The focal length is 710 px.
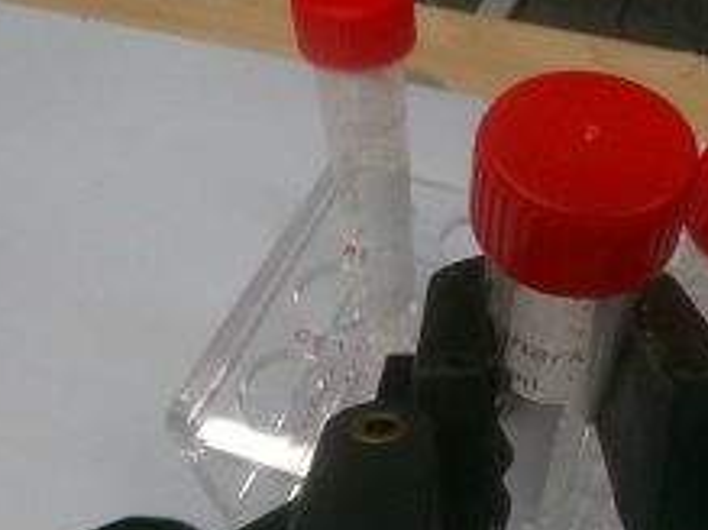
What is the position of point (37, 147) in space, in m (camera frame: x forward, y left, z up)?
(0.303, 0.122, 0.046)

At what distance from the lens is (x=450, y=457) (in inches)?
2.95

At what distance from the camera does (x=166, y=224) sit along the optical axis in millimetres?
269

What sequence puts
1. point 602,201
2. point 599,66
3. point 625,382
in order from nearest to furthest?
point 602,201 < point 625,382 < point 599,66

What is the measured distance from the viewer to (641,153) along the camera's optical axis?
2.40 inches

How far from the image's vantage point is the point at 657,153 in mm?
61

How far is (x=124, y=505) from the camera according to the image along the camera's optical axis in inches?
7.87

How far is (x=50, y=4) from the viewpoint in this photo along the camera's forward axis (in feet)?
1.36

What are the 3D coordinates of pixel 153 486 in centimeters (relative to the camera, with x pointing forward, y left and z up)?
(20.3, 5.3, -6.1)

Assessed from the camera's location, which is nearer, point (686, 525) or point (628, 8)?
point (686, 525)

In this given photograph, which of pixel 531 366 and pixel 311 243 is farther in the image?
pixel 311 243

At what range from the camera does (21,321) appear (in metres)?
0.24

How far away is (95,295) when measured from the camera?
0.25 metres

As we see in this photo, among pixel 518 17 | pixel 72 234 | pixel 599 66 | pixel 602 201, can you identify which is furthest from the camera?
pixel 518 17

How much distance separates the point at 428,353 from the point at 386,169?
2.87 inches

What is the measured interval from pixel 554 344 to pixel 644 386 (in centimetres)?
1.1

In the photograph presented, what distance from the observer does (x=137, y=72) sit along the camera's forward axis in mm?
332

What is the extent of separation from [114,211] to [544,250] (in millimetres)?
238

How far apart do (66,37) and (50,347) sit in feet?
0.59

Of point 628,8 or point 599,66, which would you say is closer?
point 599,66

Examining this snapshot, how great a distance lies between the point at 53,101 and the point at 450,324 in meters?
0.28

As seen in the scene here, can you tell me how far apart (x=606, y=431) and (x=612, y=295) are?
30mm

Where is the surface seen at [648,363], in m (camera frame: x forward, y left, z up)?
(0.072, -0.032, -0.011)
